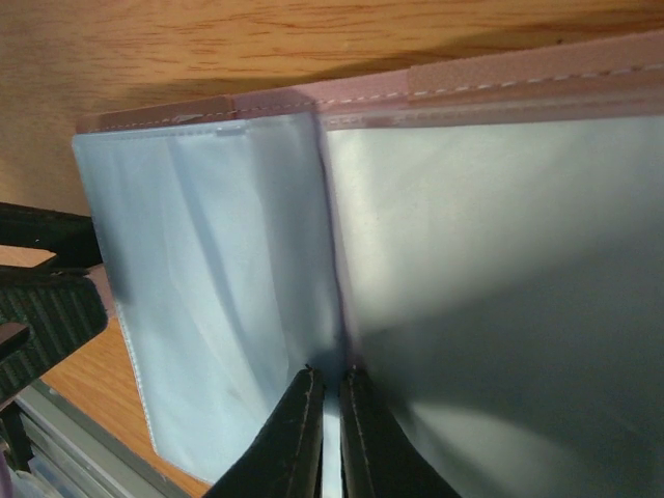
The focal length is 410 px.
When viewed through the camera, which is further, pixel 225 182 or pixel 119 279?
pixel 119 279

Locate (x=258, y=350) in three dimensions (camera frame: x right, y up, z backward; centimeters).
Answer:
(-1.7, -2.5, -9.7)

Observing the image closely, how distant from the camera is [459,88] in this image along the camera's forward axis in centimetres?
6.1

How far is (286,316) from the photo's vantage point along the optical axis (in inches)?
3.50

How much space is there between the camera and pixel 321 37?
0.073m

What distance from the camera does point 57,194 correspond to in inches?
5.84

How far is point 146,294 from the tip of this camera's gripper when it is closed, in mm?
59

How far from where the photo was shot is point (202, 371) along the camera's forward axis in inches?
4.43

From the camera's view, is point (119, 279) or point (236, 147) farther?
point (119, 279)

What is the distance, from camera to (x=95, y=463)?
0.230m

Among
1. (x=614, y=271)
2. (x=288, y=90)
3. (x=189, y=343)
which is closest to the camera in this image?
(x=614, y=271)

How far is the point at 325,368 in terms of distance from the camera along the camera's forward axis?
0.089m

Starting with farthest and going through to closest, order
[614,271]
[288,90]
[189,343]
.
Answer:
1. [189,343]
2. [288,90]
3. [614,271]

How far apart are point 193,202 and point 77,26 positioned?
6.6cm

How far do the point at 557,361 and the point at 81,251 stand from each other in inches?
5.14

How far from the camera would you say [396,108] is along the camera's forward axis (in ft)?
0.219

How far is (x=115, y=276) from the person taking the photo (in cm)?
12.2

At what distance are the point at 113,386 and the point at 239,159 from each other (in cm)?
14.9

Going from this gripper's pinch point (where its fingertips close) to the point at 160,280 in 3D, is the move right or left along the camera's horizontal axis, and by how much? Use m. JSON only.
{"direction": "left", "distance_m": 0.046}

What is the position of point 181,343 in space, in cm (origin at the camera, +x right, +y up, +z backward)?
(-4.1, -2.7, -11.3)

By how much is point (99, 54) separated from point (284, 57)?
6.4cm

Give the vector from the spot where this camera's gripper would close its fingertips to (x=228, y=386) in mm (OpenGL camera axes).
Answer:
(-27, -4, -13)

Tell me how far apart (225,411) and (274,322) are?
40 millimetres

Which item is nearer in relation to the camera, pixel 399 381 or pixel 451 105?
pixel 451 105

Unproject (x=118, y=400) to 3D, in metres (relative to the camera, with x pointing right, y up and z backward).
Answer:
(-0.095, -0.070, -0.182)

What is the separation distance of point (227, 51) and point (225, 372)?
0.078 m

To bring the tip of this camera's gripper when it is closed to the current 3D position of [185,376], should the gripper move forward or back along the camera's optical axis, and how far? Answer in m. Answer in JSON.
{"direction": "forward", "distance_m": 0.022}
